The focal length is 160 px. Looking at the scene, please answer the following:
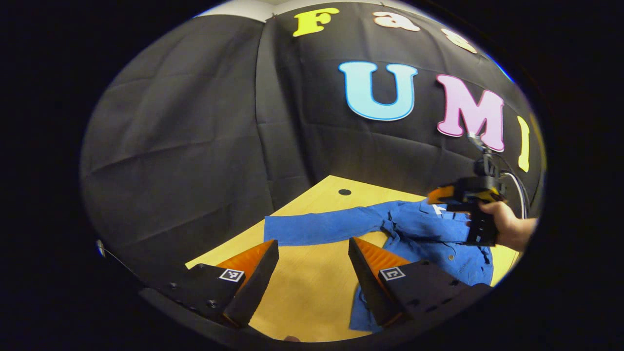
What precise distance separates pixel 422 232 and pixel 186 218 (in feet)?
3.137

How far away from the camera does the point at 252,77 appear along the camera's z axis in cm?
65.3

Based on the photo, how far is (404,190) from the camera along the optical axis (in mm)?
624

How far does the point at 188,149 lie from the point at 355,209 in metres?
0.756

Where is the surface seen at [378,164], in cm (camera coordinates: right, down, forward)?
(29.7, -7.7, 64.2)

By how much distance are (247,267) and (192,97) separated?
82.2 centimetres

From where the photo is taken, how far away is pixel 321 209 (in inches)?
19.84

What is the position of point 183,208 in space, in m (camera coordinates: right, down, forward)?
(-0.616, 0.161, 0.550)

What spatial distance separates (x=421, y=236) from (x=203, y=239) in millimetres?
952

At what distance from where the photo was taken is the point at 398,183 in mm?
628

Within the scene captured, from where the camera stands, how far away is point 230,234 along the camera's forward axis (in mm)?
751

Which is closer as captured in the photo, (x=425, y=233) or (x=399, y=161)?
(x=425, y=233)

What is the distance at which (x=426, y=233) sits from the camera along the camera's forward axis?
0.324 metres

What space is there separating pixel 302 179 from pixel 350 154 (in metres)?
0.346

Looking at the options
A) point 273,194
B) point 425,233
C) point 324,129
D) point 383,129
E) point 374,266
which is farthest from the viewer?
point 273,194

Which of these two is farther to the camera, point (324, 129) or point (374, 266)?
point (324, 129)

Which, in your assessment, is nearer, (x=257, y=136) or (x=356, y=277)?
(x=356, y=277)

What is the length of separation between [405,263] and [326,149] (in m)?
0.707

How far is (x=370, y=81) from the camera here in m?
0.478

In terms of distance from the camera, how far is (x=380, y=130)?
564 mm

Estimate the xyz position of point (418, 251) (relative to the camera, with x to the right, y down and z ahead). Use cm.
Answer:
(26.9, 20.6, 28.3)

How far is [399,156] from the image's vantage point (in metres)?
0.570

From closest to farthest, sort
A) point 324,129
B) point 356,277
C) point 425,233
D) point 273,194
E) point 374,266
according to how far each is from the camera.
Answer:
point 374,266, point 356,277, point 425,233, point 324,129, point 273,194
